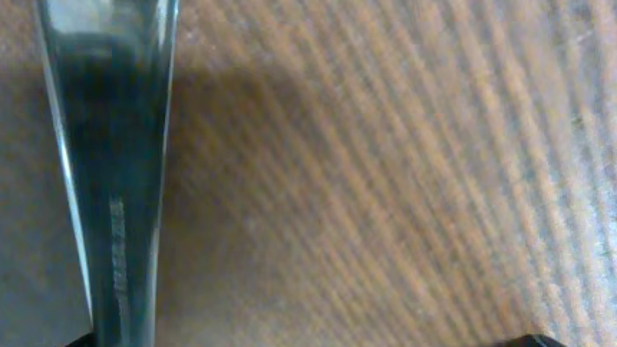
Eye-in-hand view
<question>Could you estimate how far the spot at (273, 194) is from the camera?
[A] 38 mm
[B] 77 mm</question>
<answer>[B] 77 mm</answer>
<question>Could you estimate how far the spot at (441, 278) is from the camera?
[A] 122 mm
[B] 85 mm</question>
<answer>[B] 85 mm</answer>
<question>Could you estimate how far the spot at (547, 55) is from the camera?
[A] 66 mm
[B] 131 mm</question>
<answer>[A] 66 mm</answer>
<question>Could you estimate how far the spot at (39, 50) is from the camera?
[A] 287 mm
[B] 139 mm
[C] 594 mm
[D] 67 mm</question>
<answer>[D] 67 mm</answer>
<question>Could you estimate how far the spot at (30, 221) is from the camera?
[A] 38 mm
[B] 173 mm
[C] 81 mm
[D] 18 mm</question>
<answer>[C] 81 mm</answer>
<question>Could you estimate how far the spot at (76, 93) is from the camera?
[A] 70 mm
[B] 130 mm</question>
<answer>[A] 70 mm</answer>
